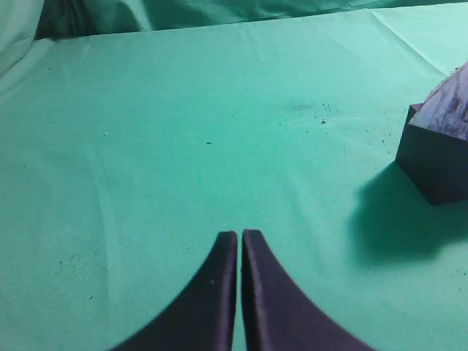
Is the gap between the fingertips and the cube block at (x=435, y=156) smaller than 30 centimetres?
Yes
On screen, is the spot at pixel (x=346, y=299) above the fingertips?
No
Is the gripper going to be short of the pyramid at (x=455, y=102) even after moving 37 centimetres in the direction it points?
No
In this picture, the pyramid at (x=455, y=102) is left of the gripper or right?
right
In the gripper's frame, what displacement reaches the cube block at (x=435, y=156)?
15.9 centimetres right, 2.7 centimetres down, 17.5 centimetres forward
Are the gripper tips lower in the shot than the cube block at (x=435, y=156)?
Yes
